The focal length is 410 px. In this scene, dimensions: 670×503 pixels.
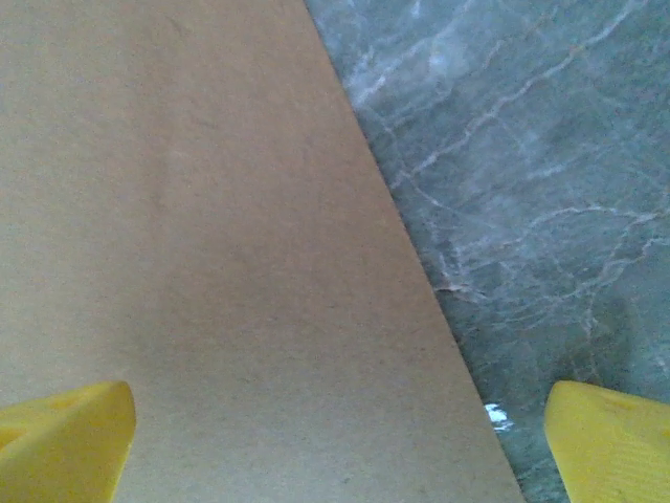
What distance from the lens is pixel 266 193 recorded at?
0.288 feet

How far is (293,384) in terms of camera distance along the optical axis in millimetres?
99

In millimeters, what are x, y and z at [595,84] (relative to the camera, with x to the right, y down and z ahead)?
(48, -31, 76)

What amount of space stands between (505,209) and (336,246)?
0.036 meters

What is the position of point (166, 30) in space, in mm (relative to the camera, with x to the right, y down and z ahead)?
(-35, -44, 83)

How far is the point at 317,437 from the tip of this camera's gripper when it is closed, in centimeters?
1.5

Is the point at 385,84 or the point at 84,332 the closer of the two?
the point at 385,84

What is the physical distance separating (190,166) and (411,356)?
2.56 inches

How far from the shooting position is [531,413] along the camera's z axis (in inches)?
3.66

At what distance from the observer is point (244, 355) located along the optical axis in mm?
99

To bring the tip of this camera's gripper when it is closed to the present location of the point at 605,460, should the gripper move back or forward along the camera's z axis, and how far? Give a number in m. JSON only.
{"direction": "back", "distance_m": 0.019}

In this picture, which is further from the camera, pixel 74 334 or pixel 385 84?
pixel 74 334

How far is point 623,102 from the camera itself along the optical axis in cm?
7.6

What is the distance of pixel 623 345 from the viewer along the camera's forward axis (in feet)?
0.284

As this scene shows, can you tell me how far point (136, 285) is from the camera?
0.097 meters

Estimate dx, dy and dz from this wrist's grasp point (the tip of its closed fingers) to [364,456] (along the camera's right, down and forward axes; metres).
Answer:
(0.006, 0.016, 0.007)

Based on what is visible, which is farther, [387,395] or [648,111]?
[387,395]

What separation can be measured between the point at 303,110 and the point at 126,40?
0.132 ft

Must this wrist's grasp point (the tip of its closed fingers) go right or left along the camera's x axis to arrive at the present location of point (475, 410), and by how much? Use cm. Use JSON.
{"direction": "right", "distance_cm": 3.1}

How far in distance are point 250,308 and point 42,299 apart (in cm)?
5.5

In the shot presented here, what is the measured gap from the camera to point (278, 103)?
3.29 inches

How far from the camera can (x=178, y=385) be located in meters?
0.103

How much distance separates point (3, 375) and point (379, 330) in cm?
10.3

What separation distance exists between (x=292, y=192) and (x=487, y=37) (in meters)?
0.048

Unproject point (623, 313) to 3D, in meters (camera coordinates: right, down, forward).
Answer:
(0.060, 0.014, 0.085)
